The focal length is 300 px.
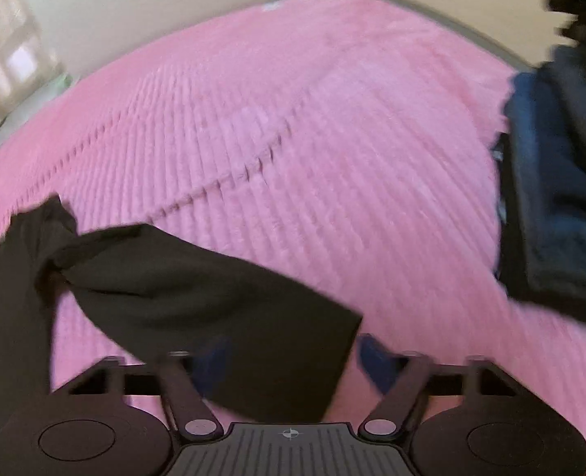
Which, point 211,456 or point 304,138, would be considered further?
point 304,138

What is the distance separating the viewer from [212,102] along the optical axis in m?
0.453

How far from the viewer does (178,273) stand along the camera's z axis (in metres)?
0.268

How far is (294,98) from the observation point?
413 mm

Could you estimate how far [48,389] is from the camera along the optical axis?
23.3 cm

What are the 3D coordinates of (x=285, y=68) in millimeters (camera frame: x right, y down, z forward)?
(-14, -300, 477)

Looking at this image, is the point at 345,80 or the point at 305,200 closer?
the point at 305,200

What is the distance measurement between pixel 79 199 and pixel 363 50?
1.827 feet

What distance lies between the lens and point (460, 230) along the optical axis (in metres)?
0.261

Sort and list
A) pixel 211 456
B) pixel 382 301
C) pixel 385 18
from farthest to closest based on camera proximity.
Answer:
pixel 385 18 > pixel 382 301 > pixel 211 456

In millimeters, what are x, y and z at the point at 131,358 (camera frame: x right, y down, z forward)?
(-155, 111, 244)

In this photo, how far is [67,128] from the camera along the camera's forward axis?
0.595 metres

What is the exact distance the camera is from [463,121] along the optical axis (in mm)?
342

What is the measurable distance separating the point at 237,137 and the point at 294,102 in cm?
10.0

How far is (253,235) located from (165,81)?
1.617 ft

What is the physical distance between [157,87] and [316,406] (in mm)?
649

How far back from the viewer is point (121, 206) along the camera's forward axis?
1.184 ft

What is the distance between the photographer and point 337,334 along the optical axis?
0.747 feet

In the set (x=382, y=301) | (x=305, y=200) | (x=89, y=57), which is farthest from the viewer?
(x=89, y=57)

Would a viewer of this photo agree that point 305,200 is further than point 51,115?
No

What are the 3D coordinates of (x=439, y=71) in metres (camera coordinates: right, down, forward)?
(0.245, -0.287, 0.417)

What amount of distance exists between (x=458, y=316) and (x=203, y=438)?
0.232m

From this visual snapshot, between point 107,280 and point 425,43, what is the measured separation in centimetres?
67.7
